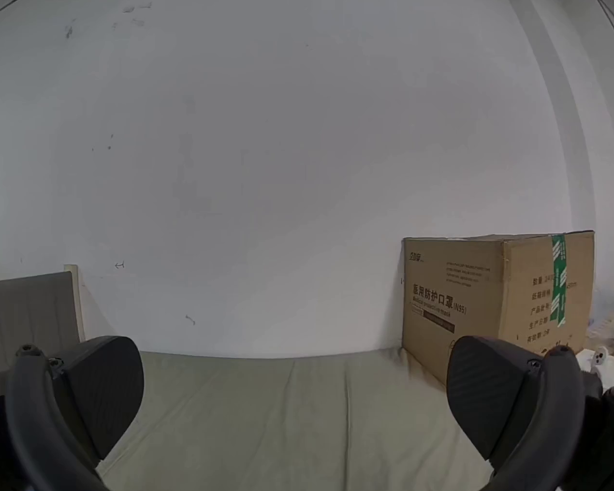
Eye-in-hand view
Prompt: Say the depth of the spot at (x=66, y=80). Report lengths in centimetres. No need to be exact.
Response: The spot at (x=66, y=80) sits about 92 centimetres away.

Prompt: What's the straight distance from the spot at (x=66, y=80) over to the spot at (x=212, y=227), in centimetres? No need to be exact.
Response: About 125 centimetres, straight-line.

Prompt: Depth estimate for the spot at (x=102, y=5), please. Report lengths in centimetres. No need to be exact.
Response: Depth: 91 centimetres.

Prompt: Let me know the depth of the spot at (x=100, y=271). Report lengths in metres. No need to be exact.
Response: Estimated at 1.02 metres.

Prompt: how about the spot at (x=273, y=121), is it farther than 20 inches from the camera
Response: yep

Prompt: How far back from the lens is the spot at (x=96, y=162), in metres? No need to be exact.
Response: I'd estimate 0.99 metres.

